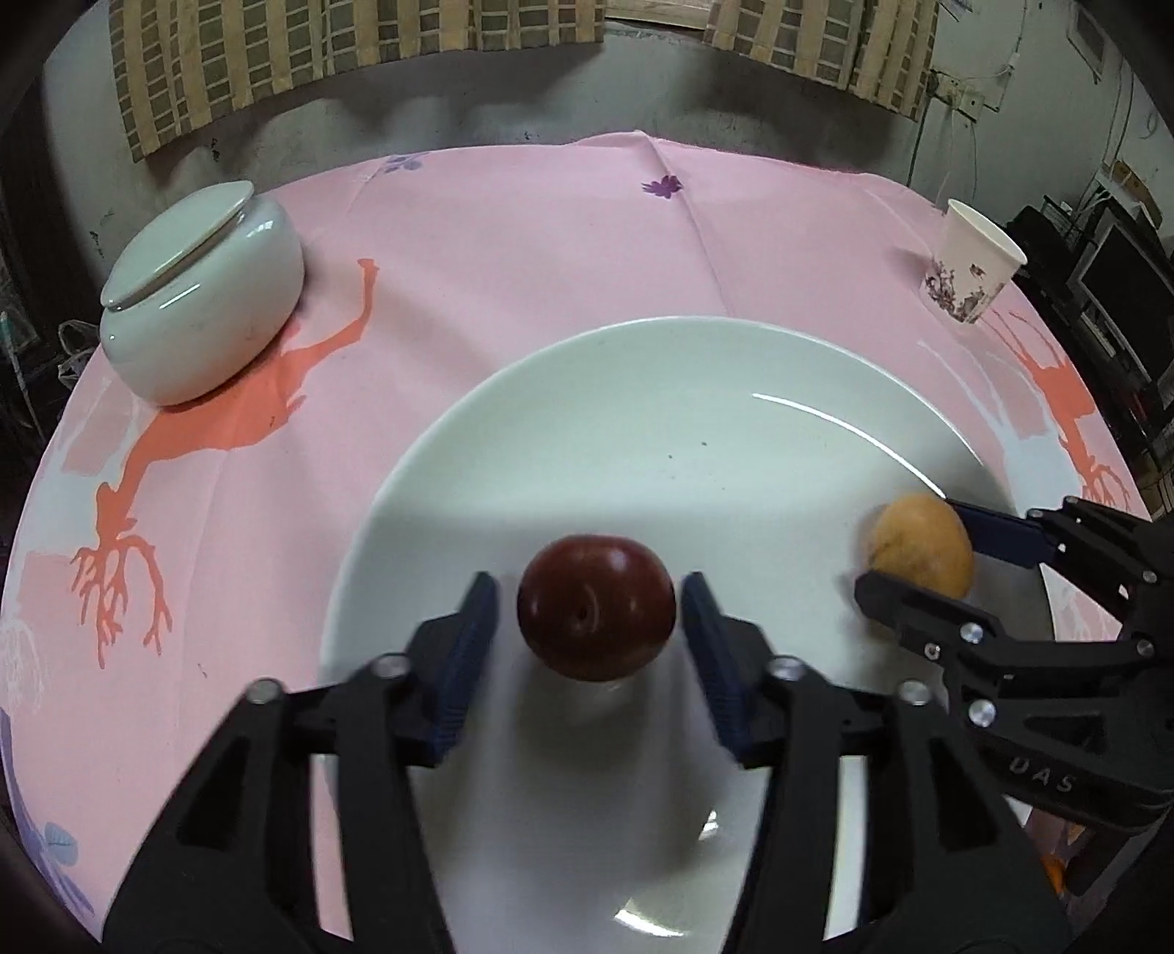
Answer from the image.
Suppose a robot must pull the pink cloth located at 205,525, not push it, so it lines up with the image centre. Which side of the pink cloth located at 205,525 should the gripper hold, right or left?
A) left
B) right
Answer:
B)
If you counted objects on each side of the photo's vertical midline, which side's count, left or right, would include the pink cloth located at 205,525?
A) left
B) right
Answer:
A)
